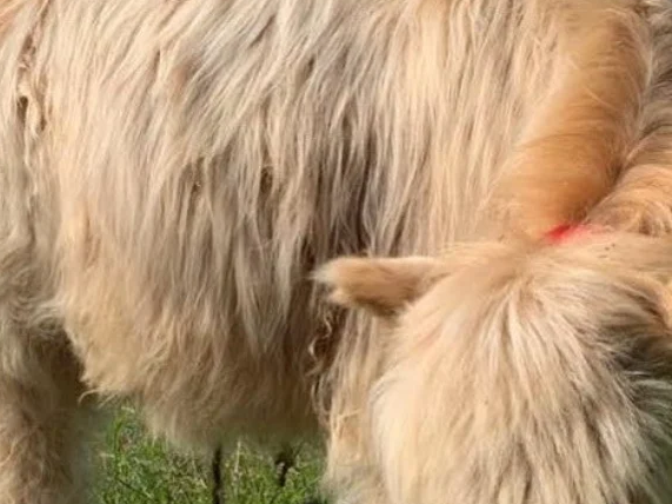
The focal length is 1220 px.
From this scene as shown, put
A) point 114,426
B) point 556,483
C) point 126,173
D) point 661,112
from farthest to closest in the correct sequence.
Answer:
point 114,426 → point 126,173 → point 661,112 → point 556,483

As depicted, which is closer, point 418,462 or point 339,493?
point 418,462

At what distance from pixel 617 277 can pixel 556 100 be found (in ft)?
1.98

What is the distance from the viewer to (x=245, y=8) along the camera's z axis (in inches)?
125

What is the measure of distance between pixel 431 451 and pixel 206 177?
114cm

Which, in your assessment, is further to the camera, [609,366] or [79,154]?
[79,154]

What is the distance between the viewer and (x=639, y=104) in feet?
8.73

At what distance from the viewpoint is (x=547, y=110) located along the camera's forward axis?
8.86ft

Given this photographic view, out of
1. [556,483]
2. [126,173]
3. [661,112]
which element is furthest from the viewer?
[126,173]

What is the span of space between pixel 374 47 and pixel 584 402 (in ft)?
4.07

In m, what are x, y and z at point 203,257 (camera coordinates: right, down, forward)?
(-0.34, 0.01, 3.09)

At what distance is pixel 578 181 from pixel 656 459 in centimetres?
60

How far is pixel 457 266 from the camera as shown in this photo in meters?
2.38

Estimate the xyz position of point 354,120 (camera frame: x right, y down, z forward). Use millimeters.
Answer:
(46, -322, 3026)

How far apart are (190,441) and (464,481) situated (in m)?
1.45

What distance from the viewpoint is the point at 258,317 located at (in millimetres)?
3105

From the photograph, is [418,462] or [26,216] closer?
[418,462]

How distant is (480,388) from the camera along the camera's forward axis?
7.08 ft

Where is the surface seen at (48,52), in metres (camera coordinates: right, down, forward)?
(-0.78, -0.54, 3.32)

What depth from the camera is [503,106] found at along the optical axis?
2881 mm

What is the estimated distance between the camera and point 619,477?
2.13 m

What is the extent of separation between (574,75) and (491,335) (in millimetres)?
789

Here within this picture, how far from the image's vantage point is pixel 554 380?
7.02 ft
